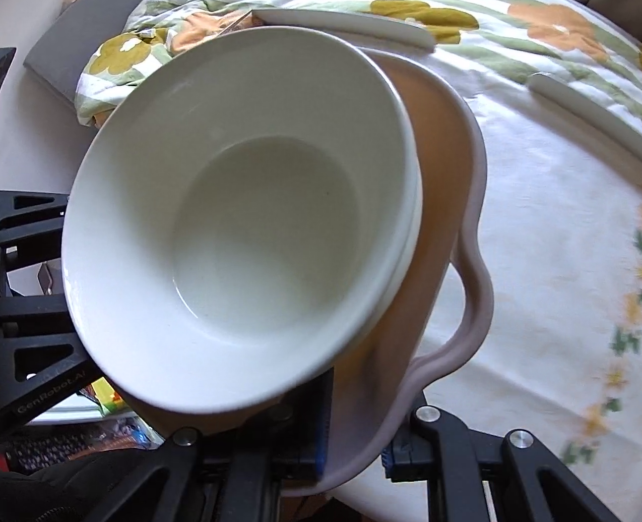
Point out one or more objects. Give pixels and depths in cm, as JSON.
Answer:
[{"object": "table", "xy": [576, 244], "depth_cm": 17.6}]

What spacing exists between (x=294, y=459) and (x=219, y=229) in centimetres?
8.8

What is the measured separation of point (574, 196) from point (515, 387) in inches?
6.34

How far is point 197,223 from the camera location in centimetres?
12.0

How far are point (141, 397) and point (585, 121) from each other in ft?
1.193

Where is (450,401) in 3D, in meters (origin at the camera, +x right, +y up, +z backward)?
(0.081, -0.090, -0.170)

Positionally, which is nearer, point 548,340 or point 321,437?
point 321,437

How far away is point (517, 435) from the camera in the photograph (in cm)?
5.8

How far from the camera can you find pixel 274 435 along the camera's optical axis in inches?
2.65

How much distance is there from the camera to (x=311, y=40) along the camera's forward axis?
7.8cm

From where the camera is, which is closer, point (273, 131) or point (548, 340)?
point (273, 131)

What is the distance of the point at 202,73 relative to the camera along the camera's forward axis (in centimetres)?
9.5

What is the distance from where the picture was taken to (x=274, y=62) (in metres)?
0.091

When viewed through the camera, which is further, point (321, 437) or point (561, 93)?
point (561, 93)

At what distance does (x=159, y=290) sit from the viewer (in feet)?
0.355

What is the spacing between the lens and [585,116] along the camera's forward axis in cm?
18.7

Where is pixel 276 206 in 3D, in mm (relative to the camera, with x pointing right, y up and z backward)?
(-16, 20, -113)

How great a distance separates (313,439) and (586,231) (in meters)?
0.247
